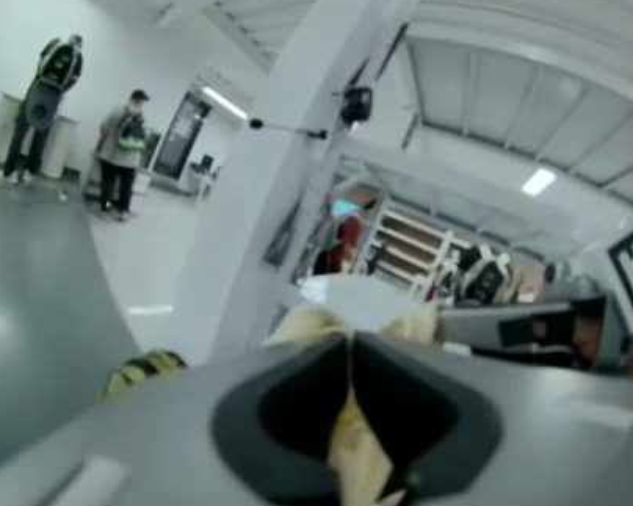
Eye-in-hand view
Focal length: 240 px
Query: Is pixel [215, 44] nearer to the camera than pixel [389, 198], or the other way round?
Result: pixel [389, 198]
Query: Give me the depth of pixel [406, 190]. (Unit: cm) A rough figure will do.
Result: approx. 80 centimeters
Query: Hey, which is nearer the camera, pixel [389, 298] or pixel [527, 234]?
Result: pixel [527, 234]
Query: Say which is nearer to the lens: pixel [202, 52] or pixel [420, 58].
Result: pixel [420, 58]
